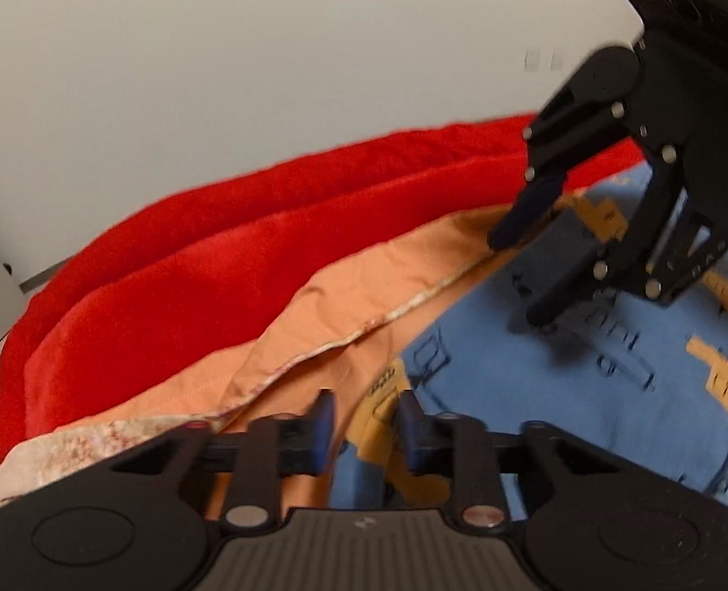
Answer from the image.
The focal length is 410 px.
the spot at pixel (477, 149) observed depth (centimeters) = 35.9
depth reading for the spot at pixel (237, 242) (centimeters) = 27.5
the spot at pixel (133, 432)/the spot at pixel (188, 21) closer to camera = spot at pixel (133, 432)
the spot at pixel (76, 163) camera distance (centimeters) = 87.1
